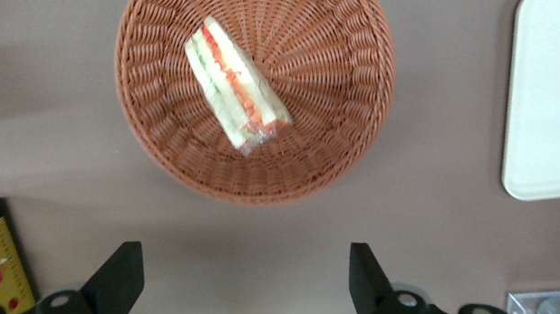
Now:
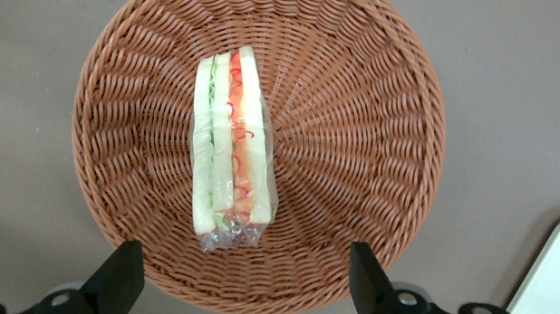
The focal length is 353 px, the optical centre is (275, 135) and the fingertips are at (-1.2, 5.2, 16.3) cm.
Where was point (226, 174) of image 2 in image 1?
[235, 104]
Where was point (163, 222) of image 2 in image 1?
[227, 164]
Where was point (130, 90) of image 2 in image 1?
[154, 92]
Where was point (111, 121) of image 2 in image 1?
[154, 118]
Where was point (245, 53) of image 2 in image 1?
[209, 22]
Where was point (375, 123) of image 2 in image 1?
[342, 42]
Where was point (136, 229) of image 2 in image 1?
[211, 177]
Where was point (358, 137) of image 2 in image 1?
[332, 55]
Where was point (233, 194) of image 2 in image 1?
[245, 113]
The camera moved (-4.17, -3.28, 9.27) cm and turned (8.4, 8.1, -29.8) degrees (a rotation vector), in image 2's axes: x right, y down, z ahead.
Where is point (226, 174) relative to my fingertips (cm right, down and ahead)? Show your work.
Match in image 1: (235, 104)
Lens distortion: small
Corrected for the turn = (235, 104) rotated by (-8.4, -8.1, 29.8) degrees = (194, 125)
Disparity in y = 125 - 174 = -49 px
Pixels from centre = 125 - 135 = -10 px
Depth = (focal length · move down - pixels from centre · move ahead) / disparity = (353 · (-3.28) - (-10) · 9.27) / (-49) = (-1157.84 - (-92.7)) / (-49) = -1065.14 / (-49) = 21.7 cm
Right of the camera = (x - centre x) · depth / focal length = (226 - 275) · 21.7 / 353 = -3.0 cm
Down from the camera = (y - centre y) · depth / focal length = (174 - 135) · 21.7 / 353 = 2.4 cm
Offset = (right, down, depth) - fingertips = (-3.0, 2.4, 21.7) - (-1.2, 5.2, 16.3) = (-1.8, -2.8, 5.4) cm
If I closed now, would that point be between the fingertips? no
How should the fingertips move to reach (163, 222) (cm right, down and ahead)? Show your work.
Match in image 1: (227, 164)
Lens distortion: small
Corrected for the turn = (227, 164) rotated by (-8.4, -8.1, 29.8) degrees = (154, 174)
Disparity in y = 174 - 222 = -48 px
Pixels from centre = 174 - 135 = 39 px
Depth = (focal length · move down - pixels from centre · move ahead) / disparity = (353 · (-3.28) - 39 · 9.27) / (-48) = (-1157.84 - 361.53) / (-48) = -1519.37 / (-48) = 31.7 cm
Right of the camera = (x - centre x) · depth / focal length = (163 - 275) · 31.7 / 353 = -10.1 cm
Down from the camera = (y - centre y) · depth / focal length = (222 - 135) · 31.7 / 353 = 7.8 cm
Offset = (right, down, depth) - fingertips = (-10.1, 7.8, 31.7) - (-1.2, 5.2, 16.3) = (-8.9, 2.6, 15.4) cm
If I closed now, would that point be between the fingertips? no
